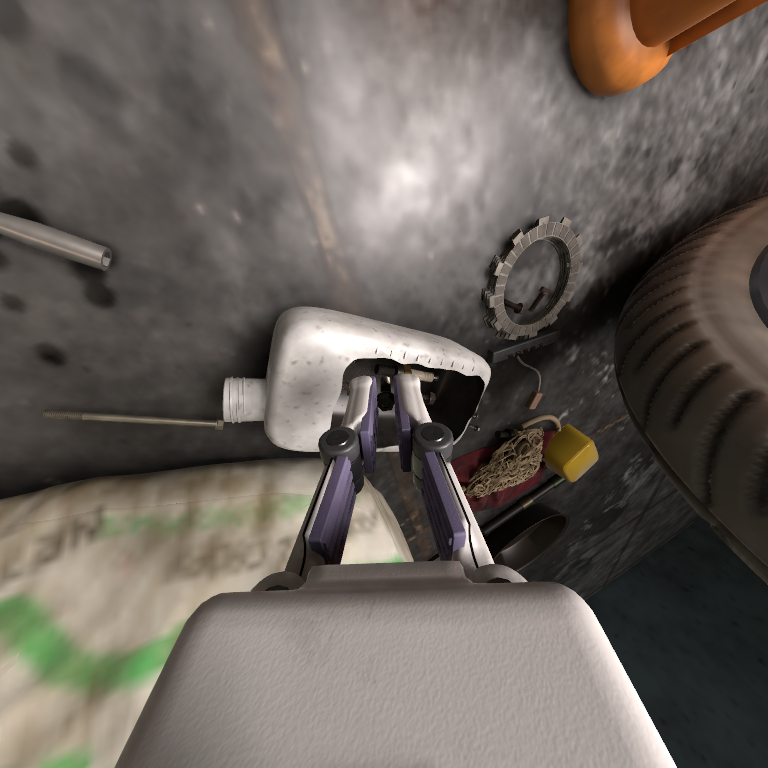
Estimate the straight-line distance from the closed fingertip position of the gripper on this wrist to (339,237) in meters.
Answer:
0.14

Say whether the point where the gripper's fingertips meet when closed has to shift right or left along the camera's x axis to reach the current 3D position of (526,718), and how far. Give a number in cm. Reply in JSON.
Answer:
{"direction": "right", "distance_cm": 1.7}

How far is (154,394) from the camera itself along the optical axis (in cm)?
20.6

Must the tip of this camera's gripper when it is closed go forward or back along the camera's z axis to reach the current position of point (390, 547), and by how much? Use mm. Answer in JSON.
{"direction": "forward", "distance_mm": 96}

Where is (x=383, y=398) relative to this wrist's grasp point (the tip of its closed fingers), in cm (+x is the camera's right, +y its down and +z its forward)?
(-0.1, -0.6, 0.3)

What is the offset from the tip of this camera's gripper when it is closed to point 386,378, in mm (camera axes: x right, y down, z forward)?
(0, -16, 23)

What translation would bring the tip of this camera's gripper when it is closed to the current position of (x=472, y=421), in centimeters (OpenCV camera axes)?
(11.6, 3.7, 22.6)

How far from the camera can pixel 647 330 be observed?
9.73 inches

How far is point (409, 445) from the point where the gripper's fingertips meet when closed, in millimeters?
31

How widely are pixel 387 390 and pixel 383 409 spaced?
1.1 centimetres

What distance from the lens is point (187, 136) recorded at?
0.501ft

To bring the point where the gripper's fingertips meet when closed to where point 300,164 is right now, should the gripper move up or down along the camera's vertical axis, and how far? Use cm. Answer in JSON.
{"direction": "up", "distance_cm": 15.5}

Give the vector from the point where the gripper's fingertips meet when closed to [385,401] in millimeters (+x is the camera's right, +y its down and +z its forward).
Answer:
(0, -4, 5)

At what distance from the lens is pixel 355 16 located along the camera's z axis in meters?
0.16

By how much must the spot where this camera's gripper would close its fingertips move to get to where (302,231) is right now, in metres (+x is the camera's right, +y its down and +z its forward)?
(-0.059, -0.121, 0.058)

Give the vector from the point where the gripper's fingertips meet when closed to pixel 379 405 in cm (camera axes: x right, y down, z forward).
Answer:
(-0.3, -0.2, 0.6)

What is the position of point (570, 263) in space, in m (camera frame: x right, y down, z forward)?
(0.195, -0.126, 0.285)

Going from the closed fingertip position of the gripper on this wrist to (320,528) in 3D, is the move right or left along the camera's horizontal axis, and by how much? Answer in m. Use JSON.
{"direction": "left", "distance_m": 0.018}

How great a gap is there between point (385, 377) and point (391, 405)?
2.4cm
